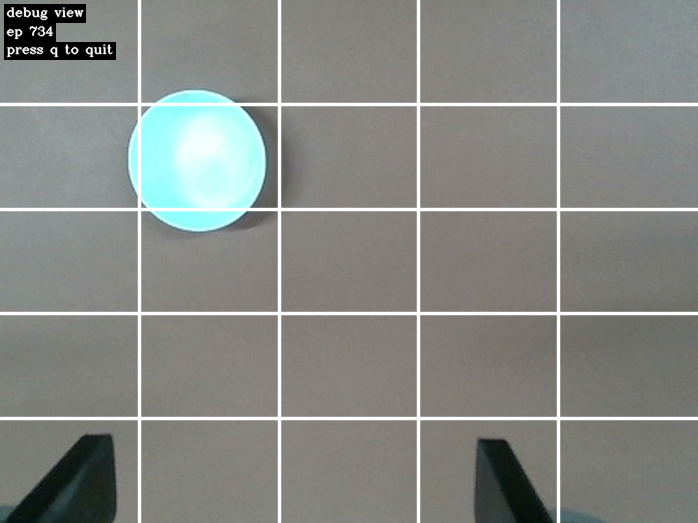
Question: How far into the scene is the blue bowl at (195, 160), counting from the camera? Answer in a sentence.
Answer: From the viewpoint of this photo, the blue bowl at (195, 160) is 55.5 cm away.

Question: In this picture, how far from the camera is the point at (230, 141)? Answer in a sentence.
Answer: The z-distance from the camera to the point at (230, 141) is 54.9 cm.

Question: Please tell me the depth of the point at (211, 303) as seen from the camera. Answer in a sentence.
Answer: The distance between the lens and the point at (211, 303) is 58.5 cm.

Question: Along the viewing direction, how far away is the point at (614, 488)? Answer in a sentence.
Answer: In camera coordinates, the point at (614, 488) has a depth of 59.5 cm.

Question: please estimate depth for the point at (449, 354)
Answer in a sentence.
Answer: Along the camera's viewing axis, the point at (449, 354) is 58.0 cm out.

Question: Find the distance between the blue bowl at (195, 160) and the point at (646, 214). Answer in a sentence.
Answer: Going straight from the blue bowl at (195, 160) to the point at (646, 214) covers 41.0 cm.

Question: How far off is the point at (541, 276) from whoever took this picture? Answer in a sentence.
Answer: The point at (541, 276) is at a depth of 56.4 cm.

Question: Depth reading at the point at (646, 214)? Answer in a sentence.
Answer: The point at (646, 214) has a depth from the camera of 55.0 cm.

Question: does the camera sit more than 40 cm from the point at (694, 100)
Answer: yes

